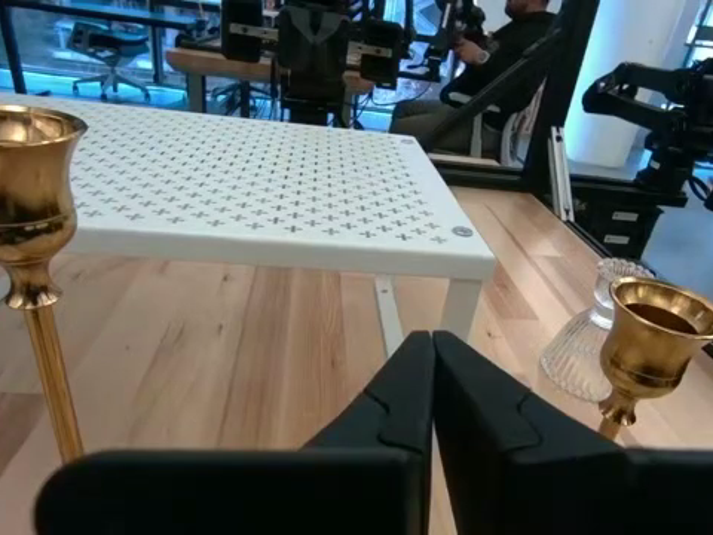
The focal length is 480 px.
(1) distance gripper fingertips→the gold stem at x=40, y=324?
Solution: The gold stem at x=40, y=324 is located 4.2 inches from the end effector's fingertips.
